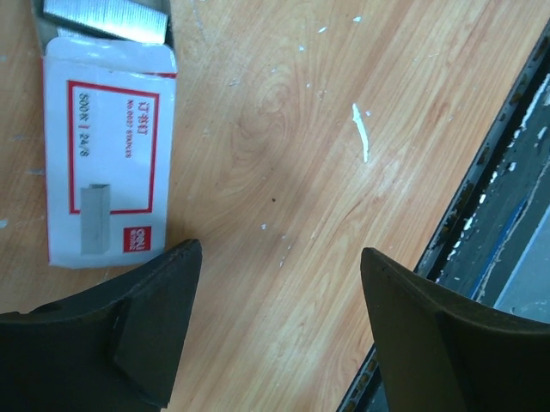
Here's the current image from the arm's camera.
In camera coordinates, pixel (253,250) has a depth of 6.7 in.
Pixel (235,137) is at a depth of 5.7 in.
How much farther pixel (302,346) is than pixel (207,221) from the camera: 2.4 in.
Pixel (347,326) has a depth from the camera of 9.0 in.
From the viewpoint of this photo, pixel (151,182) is 4.7 in away.
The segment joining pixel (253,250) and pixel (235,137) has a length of 2.3 in.
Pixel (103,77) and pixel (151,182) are 1.4 in apart.
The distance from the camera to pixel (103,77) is 4.1 in.
